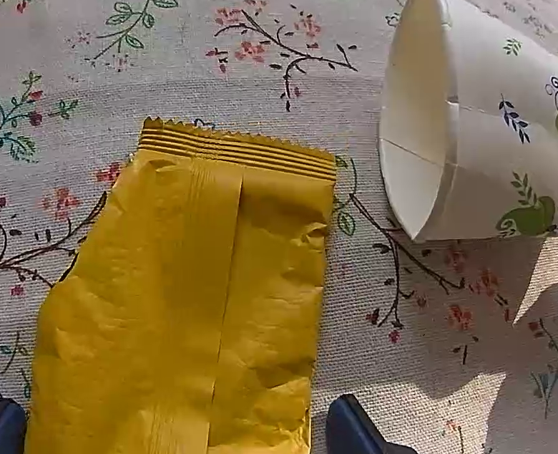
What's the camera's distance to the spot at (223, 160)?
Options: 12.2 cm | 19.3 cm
12.2 cm
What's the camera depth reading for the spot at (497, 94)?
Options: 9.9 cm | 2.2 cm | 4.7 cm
9.9 cm
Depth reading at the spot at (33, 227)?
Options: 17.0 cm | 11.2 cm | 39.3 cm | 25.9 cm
11.2 cm
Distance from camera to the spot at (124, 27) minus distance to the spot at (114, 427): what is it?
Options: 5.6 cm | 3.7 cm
5.6 cm
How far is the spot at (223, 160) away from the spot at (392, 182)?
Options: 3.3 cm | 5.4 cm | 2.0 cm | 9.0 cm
5.4 cm
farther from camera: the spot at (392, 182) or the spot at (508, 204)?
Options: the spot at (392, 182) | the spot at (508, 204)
the spot at (392, 182)
